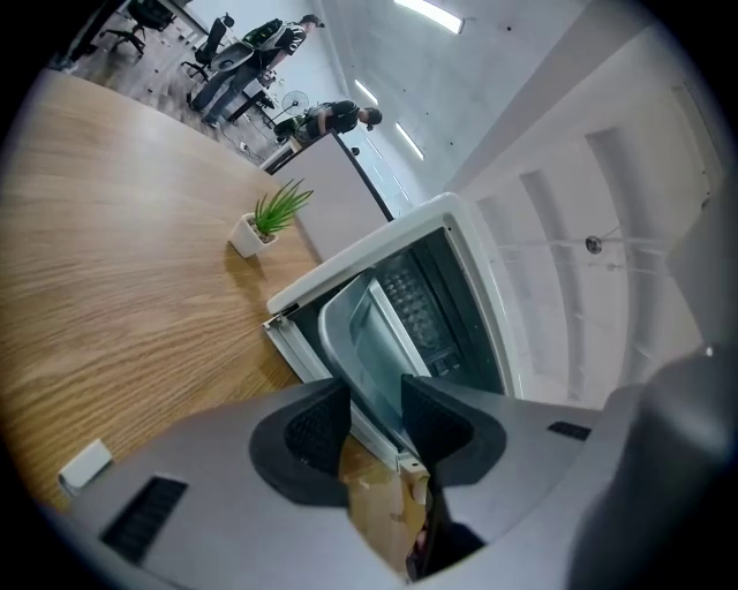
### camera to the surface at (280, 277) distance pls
Roughly 283 mm from the viewpoint.

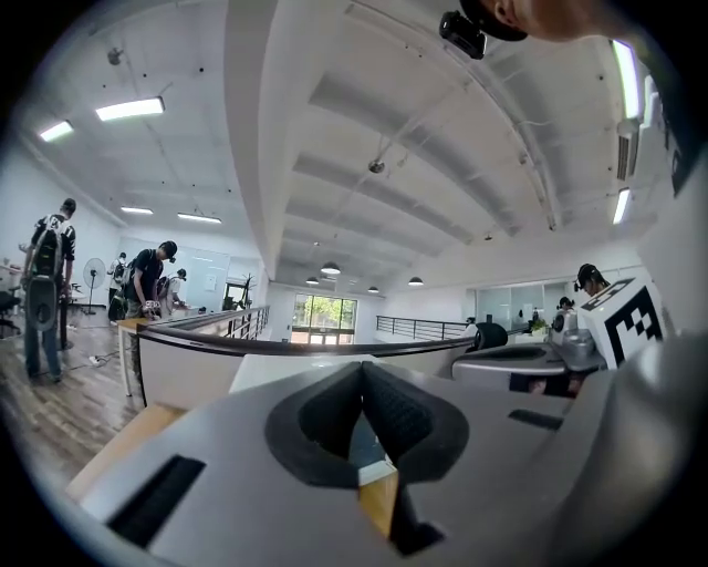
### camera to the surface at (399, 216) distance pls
Roughly 3932 mm from the viewpoint.

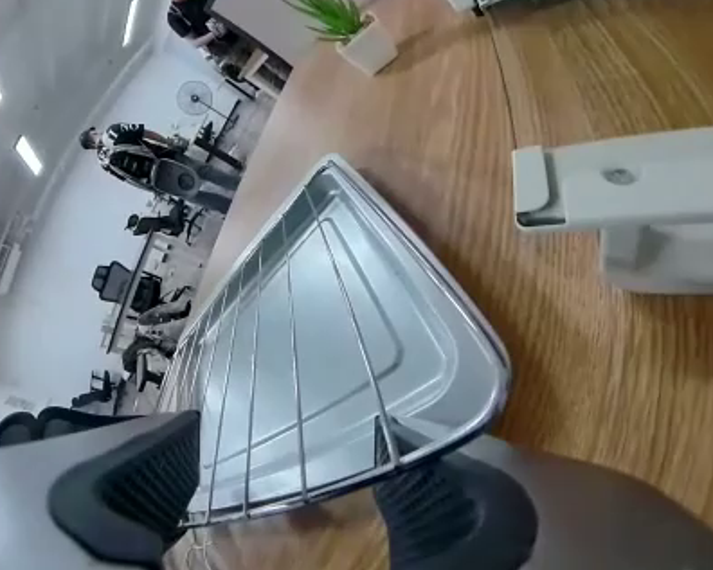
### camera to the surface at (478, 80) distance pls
Roughly 163 mm from the viewpoint.

